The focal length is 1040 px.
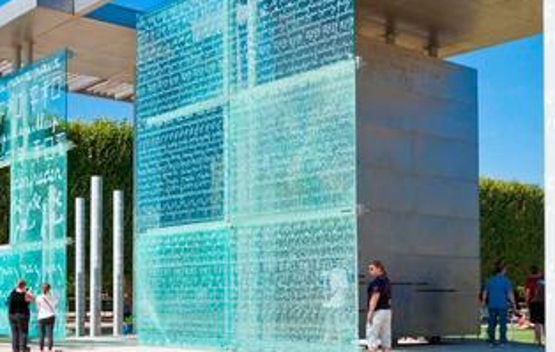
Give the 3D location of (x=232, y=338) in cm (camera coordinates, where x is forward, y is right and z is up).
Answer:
(1450, -63, -226)

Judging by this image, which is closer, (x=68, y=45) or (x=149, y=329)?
(x=149, y=329)

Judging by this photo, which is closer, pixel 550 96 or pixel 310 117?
pixel 550 96

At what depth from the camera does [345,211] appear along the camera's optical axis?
1290cm

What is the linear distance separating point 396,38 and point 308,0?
24.2 feet

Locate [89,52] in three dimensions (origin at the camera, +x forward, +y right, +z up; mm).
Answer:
(23258, -4267, 2807)

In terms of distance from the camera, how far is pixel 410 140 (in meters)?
18.8

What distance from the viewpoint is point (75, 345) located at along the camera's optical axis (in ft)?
65.3

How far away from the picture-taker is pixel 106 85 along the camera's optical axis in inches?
1045

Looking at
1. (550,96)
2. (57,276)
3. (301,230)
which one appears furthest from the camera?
(57,276)

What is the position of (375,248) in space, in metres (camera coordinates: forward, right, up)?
(17.92, 1.66, -1.23)

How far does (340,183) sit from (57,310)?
823 centimetres

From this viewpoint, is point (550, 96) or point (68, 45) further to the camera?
point (68, 45)

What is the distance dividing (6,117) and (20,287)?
457cm

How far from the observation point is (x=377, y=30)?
811 inches

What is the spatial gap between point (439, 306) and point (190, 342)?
5608mm

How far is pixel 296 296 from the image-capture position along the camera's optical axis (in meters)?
13.5

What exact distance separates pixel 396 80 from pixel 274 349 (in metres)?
6.62

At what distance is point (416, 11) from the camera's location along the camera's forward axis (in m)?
19.3

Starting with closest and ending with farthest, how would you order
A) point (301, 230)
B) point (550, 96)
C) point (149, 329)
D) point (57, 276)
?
1. point (550, 96)
2. point (301, 230)
3. point (149, 329)
4. point (57, 276)

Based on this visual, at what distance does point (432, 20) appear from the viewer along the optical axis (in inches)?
783

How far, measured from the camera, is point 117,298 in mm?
28558

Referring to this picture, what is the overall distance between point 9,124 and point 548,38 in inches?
534
